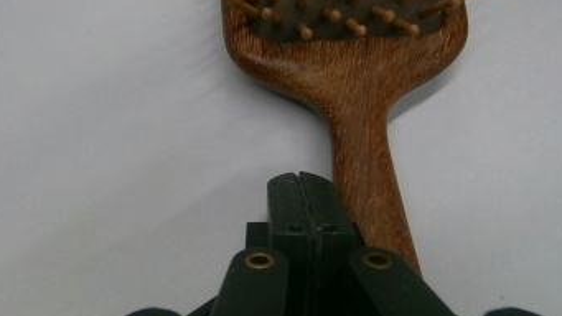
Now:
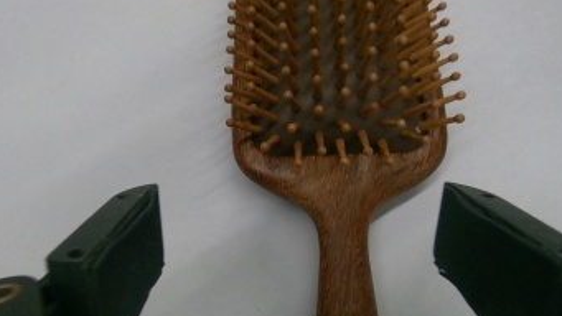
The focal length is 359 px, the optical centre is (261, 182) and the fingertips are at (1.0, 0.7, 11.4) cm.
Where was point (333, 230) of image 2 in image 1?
[347, 119]
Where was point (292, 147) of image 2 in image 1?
[295, 29]
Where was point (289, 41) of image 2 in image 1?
out of view
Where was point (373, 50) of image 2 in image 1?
out of view
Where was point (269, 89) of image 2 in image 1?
out of view
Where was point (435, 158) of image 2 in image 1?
[457, 42]
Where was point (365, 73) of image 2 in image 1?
out of view
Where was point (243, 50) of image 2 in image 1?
out of view
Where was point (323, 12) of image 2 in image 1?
out of view
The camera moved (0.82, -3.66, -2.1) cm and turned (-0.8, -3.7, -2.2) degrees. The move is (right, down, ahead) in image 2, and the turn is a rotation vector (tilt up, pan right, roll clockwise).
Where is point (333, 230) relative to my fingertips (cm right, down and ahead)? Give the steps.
Match in image 1: (347, 119)
Lens distortion: small
With the camera's turn undone = (347, 119) rotated by (0.8, 3.7, 2.2) degrees = (375, 117)
Shift in y = 117 - 230 = -113 px
Pixels from centre = 117 - 182 = -65 px
Depth = (focal length * move down - pixels from centre * move ahead) / shift = (359 * (-3.66) - (-65) * (-2.1)) / (-113) = (-1313.94 - 136.5) / (-113) = -1450.44 / (-113) = 12.8 cm
Right of the camera = (x - centre x) * depth / focal length = (333 - 261) * 12.8 / 359 = 2.6 cm
Down from the camera = (y - centre y) * depth / focal length = (230 - 182) * 12.8 / 359 = 1.7 cm
From the fingertips = (right, down, depth) - fingertips = (2.6, 1.7, 12.8) - (1.0, 0.7, 11.4) = (1.6, 1.0, 1.4) cm
Between the fingers? maybe
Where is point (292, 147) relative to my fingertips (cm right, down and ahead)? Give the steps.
Match in image 1: (295, 29)
Lens distortion: small
With the camera's turn undone = (295, 29) rotated by (0.8, 3.7, 2.2) degrees = (325, 24)
Shift in y = 24 - 147 = -123 px
Pixels from centre = 24 - 182 = -158 px
Depth = (focal length * move down - pixels from centre * move ahead) / shift = (359 * (-3.66) - (-158) * (-2.1)) / (-123) = (-1313.94 - 331.8) / (-123) = -1645.74 / (-123) = 13.4 cm
Right of the camera = (x - centre x) * depth / focal length = (292 - 261) * 13.4 / 359 = 1.2 cm
Down from the camera = (y - centre y) * depth / focal length = (147 - 182) * 13.4 / 359 = -1.3 cm
From the fingertips = (right, down, depth) - fingertips = (1.2, -1.3, 13.4) - (1.0, 0.7, 11.4) = (0.2, -2.0, 2.0) cm
Between the fingers? no
